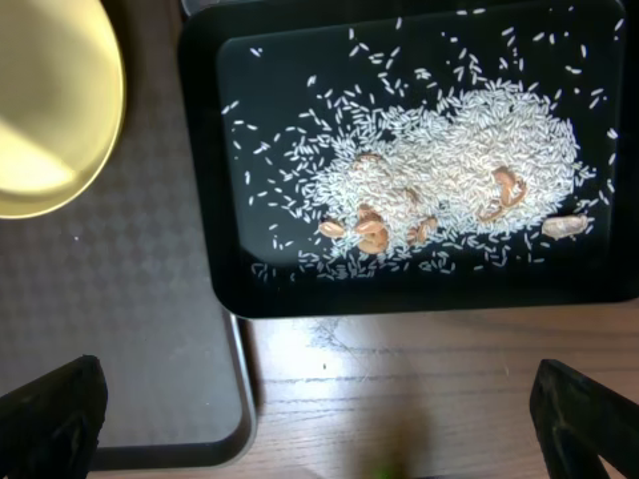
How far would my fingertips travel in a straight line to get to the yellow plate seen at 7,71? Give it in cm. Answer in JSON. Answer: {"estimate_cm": 32.3}
